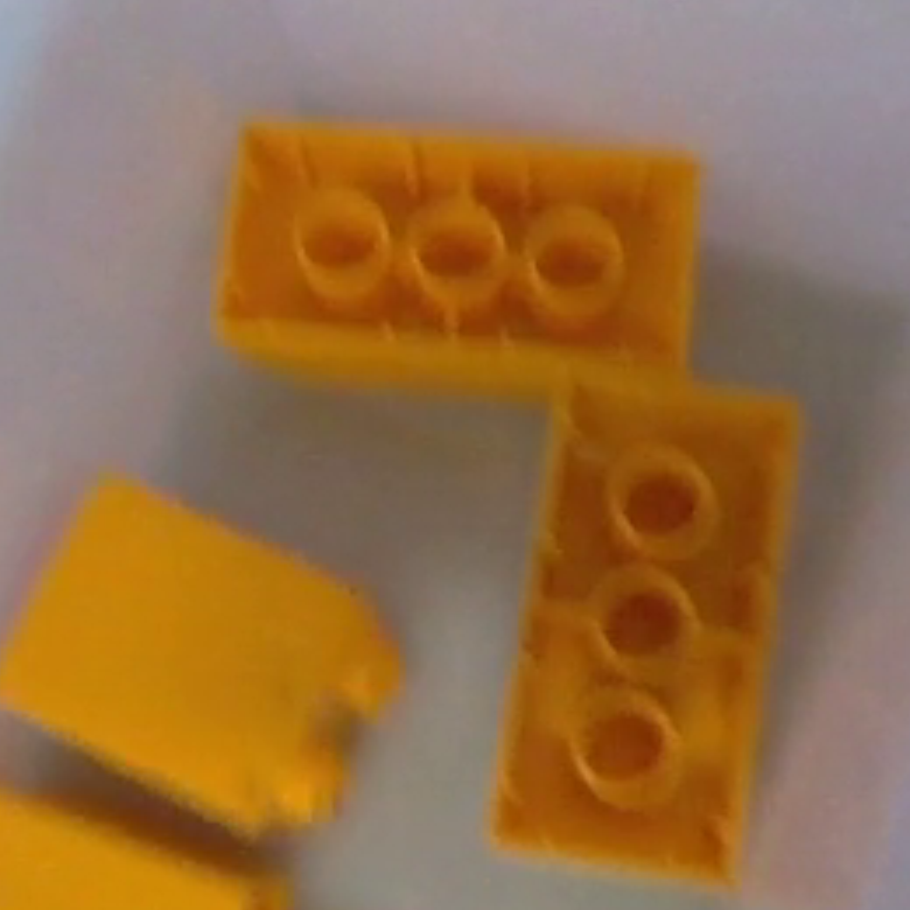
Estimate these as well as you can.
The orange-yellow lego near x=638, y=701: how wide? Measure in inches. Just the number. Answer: 1.2
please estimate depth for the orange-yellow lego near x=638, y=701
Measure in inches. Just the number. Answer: 6.8
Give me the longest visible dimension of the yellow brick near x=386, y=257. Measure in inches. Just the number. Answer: 2.5
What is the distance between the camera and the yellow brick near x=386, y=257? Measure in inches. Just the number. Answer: 7.4
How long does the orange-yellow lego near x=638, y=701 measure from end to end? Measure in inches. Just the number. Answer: 2.5
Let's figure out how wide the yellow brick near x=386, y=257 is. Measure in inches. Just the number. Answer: 1.3
